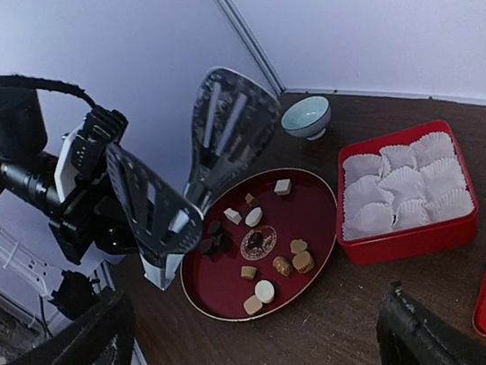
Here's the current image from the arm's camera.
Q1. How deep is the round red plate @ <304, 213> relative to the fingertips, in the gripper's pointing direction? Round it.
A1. 0.35 m

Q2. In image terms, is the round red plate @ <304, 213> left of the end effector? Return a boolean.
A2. false

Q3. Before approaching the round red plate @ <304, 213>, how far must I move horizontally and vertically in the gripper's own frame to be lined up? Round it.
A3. right by 0.09 m, down by 0.21 m

